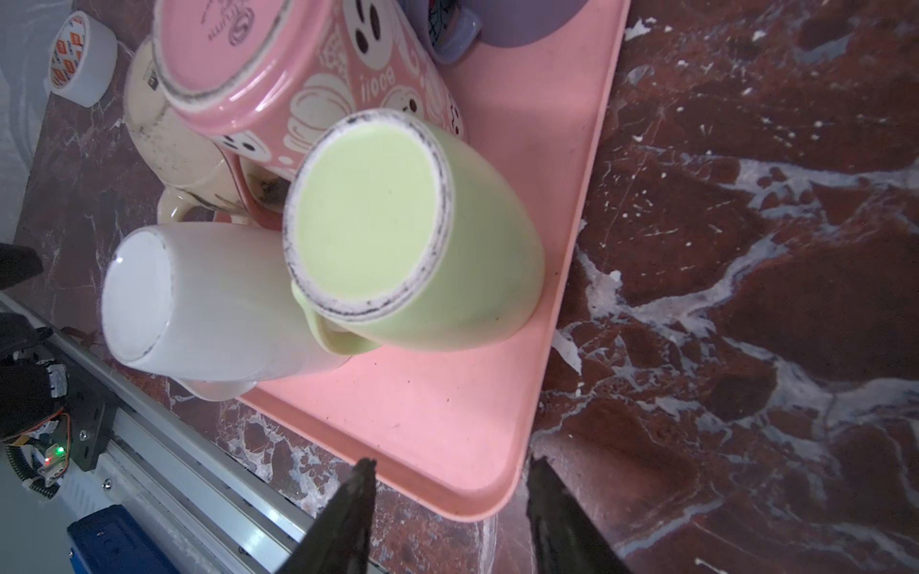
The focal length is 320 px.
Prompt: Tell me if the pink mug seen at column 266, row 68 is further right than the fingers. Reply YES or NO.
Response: NO.

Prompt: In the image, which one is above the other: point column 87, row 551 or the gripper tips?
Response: The gripper tips appear above point column 87, row 551 in the image.

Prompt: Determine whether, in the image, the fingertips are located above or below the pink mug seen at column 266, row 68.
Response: In the image, the fingertips are below the pink mug seen at column 266, row 68.

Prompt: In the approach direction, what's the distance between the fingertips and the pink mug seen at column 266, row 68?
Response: About 5.3cm along the axis.

